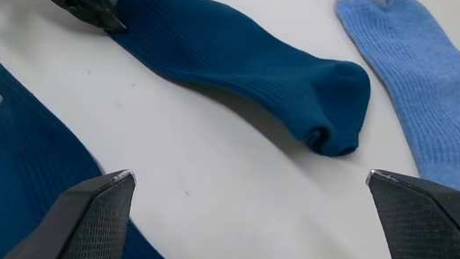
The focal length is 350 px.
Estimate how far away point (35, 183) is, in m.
0.16
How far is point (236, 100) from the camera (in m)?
0.21
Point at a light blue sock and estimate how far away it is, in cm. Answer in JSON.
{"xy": [454, 117], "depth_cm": 21.4}
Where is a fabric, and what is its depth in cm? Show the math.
Position in the image: (192, 39)
Opposite edges: (116, 8), (363, 120)
Apparent size = √((363 - 116)² + (120 - 8)²) = 271 px
Real size ≈ 17.4 cm
Depth = focal length · real size / apparent size = 350 · 17.4 / 271 = 22.5 cm
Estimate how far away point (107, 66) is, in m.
0.21
